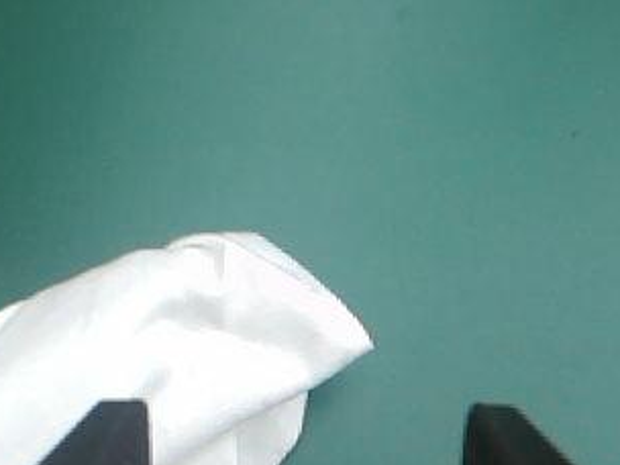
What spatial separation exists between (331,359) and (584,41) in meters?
0.136

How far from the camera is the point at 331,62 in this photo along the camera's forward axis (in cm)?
32.4

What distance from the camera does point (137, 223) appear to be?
1.008 feet

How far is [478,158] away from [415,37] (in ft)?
0.149

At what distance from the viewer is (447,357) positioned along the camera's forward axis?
30.0cm

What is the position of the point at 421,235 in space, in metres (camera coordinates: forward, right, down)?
(0.310, 0.034, 0.001)

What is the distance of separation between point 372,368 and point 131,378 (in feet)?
0.231

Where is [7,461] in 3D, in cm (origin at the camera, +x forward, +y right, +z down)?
(28.7, -8.6, 6.5)

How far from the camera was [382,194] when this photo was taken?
31.3 cm

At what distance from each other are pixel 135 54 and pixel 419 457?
15.3cm

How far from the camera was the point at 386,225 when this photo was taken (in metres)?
0.311

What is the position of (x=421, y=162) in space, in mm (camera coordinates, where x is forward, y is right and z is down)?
(317, 35, -22)

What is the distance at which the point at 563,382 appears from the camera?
0.984 ft

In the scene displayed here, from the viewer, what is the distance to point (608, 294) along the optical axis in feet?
1.008

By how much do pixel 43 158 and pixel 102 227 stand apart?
0.029 metres

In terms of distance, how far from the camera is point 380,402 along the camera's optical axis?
0.296m

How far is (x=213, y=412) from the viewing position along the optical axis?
0.960 ft

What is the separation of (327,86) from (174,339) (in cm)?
9.4
